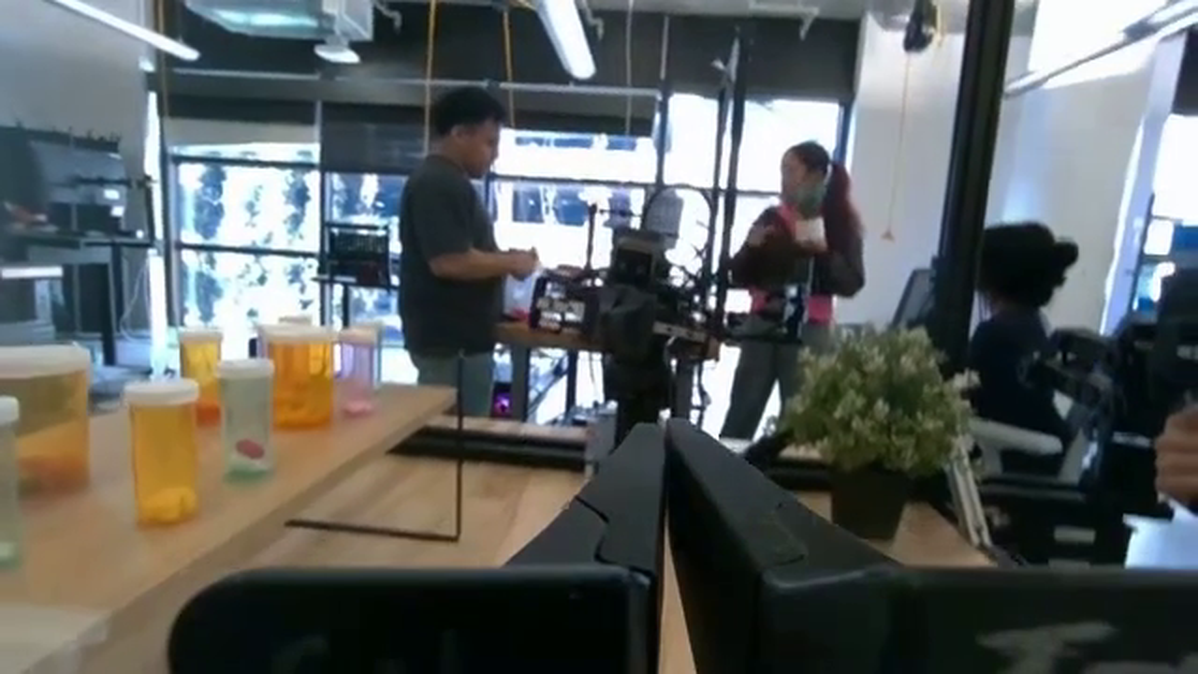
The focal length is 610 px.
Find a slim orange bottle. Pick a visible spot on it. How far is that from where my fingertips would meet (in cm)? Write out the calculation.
Where the fingertips would meet: at (661, 449), depth ≈ 11.0 cm
Slim orange bottle: at (160, 401), depth ≈ 25.5 cm
Forward = object depth − fingertip depth = 25.5 − 11.0 = 14.5 cm
Right of the fingertips ≈ -20.0 cm
Down from the fingertips ≈ 0.6 cm
Distance = √(forward² + right² + down²) = √(14.5² + (-20.0)² + 0.6²) = 24.7 cm
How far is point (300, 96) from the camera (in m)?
4.33
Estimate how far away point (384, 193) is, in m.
4.38
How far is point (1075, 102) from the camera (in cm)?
360.0
